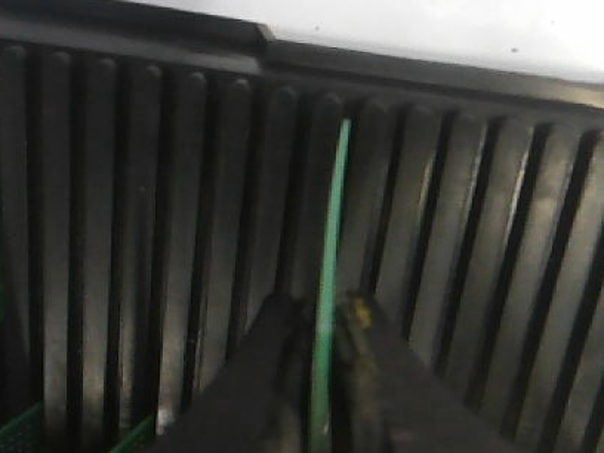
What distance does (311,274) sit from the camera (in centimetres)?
16.4

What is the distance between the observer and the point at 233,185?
0.16m

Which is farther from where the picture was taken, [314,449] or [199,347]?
[199,347]

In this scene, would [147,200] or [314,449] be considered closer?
[314,449]

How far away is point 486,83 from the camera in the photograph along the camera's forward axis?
6.36 inches

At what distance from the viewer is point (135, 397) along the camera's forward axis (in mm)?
183

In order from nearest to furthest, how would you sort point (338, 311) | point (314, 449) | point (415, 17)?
point (314, 449), point (338, 311), point (415, 17)

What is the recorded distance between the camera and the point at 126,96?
154 millimetres

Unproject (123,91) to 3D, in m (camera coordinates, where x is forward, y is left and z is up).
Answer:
(0.154, 0.038, 0.029)

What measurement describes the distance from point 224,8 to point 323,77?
4.0 cm

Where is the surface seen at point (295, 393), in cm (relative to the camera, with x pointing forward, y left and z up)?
(9.8, 0.1, -2.2)

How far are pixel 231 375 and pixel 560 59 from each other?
121 millimetres

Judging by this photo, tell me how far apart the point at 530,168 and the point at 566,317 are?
35mm

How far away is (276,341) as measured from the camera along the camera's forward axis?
0.11m

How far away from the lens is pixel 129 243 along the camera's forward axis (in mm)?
167

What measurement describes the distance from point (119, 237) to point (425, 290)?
0.231 ft

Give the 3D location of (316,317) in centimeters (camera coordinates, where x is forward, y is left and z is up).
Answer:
(12.1, -0.2, -1.5)

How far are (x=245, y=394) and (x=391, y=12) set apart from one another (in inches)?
4.50

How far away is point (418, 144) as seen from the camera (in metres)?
0.15

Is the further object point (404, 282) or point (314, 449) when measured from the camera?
point (404, 282)

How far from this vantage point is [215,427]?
82 mm

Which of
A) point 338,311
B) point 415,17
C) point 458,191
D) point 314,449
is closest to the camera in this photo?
point 314,449

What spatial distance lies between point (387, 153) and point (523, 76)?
0.04 meters
